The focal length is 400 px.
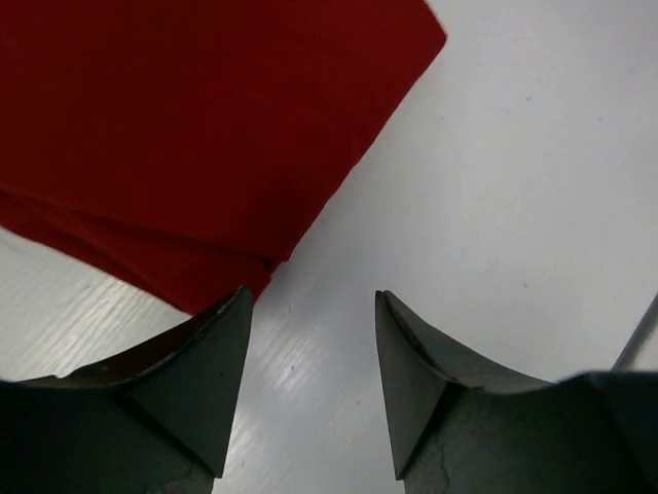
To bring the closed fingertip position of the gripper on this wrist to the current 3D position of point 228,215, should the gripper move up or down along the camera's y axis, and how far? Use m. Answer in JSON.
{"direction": "up", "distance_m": 0.036}

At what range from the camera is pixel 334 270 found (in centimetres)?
25.4

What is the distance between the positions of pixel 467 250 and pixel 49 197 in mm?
249

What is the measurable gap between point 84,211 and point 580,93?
34.5cm

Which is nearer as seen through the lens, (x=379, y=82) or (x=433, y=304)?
(x=379, y=82)

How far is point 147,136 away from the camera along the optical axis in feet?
0.681

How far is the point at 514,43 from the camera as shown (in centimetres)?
28.8

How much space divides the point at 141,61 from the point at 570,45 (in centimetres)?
30.0

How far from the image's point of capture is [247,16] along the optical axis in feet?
0.724

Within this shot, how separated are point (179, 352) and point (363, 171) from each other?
195 millimetres

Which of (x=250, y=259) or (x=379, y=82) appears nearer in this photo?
(x=250, y=259)

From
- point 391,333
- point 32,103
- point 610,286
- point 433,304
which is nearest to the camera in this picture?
point 391,333

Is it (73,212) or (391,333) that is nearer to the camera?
(391,333)

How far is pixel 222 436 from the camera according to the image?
0.376 feet

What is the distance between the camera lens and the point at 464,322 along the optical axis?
280mm

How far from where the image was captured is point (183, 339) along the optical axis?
0.094 metres

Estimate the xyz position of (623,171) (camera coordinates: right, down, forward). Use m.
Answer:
(0.235, -0.062, 0.315)

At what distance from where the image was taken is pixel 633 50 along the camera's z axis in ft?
1.036

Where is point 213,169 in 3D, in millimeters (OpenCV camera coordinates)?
(-61, -43, 216)

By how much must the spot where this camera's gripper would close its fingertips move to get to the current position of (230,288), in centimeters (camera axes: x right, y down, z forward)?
(-4.6, 0.3, 6.9)

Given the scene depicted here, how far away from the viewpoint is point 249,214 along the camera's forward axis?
0.723 feet

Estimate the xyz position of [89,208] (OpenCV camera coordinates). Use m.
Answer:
(-0.117, -0.020, 0.196)

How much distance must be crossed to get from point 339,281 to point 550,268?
6.49 inches

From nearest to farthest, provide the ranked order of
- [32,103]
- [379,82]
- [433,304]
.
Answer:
1. [32,103]
2. [379,82]
3. [433,304]

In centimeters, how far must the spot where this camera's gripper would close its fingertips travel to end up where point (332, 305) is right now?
10.7

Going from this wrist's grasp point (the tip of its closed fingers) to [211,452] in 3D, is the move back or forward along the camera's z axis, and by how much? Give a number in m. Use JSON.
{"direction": "back", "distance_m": 0.047}

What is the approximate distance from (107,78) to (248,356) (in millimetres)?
169
